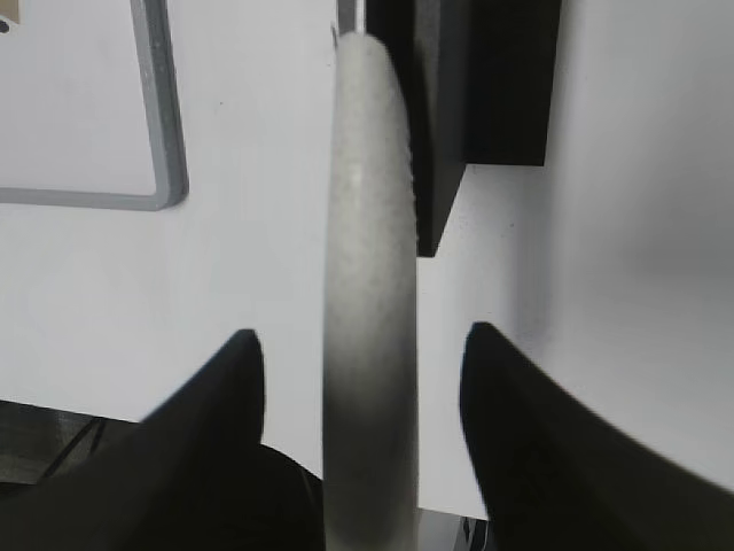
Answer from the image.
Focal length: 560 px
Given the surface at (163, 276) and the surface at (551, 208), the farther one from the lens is the surface at (163, 276).
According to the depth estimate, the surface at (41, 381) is 32.9 centimeters from the camera.
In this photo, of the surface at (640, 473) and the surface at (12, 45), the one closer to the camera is the surface at (640, 473).
